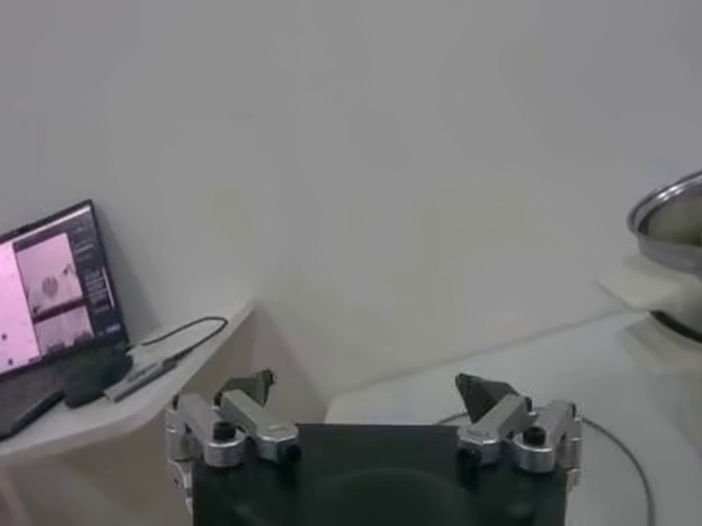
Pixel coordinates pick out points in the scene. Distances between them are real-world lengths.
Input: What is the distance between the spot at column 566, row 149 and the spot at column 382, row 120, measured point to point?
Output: 26.6cm
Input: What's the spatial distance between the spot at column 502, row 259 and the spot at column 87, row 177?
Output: 70.7cm
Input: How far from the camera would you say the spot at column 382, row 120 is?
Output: 70.6cm
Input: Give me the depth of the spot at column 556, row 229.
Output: 69.6cm
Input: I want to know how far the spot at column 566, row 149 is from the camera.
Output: 67.1cm
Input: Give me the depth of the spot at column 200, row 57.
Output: 73.4cm
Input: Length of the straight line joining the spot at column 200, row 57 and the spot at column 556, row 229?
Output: 60.2cm
